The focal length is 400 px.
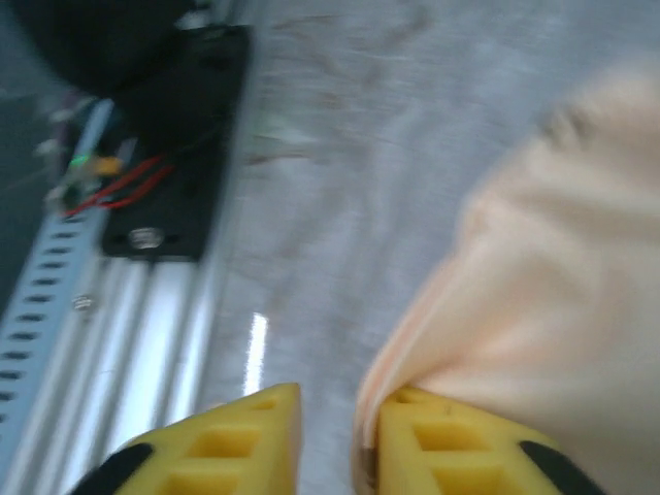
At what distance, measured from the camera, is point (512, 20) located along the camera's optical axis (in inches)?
11.35

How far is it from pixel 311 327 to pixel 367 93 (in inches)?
6.51

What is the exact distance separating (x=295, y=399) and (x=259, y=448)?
0.018 meters

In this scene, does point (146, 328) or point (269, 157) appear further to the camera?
point (269, 157)

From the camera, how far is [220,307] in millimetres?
223

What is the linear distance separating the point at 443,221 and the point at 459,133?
6.4 centimetres

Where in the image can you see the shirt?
(536, 309)

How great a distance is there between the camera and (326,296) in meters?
0.217

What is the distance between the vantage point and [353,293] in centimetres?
21.6

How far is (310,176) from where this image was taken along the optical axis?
0.252m

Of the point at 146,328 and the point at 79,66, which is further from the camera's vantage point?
the point at 146,328

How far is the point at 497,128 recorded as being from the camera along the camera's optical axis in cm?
24.9

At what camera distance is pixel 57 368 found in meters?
0.220

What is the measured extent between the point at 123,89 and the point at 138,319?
0.407ft

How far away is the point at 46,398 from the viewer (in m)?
0.214

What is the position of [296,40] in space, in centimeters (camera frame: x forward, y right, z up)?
(31.0, -2.7, 16.0)

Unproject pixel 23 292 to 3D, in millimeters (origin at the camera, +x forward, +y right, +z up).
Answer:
(245, -189, -27)
